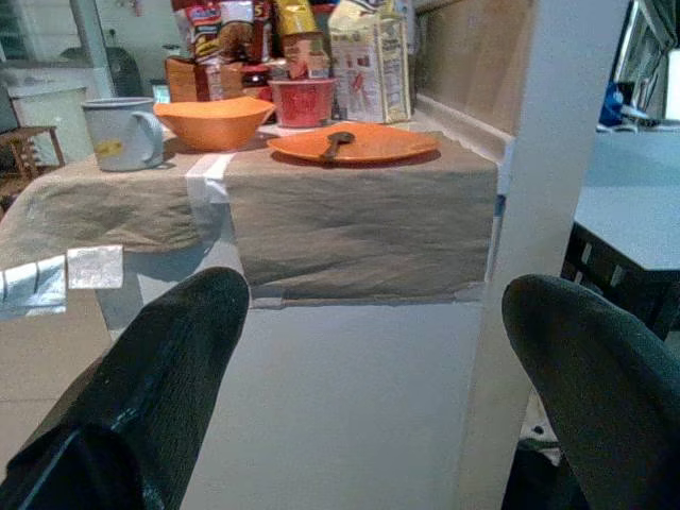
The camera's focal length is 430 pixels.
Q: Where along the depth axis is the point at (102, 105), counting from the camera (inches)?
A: 19 in
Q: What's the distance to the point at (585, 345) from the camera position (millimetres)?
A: 73 mm
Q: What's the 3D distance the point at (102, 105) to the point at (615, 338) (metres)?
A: 0.56 m
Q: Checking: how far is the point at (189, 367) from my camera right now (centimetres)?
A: 7 cm
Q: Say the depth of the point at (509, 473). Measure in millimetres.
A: 812 mm
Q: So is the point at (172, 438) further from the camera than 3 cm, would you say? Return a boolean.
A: True
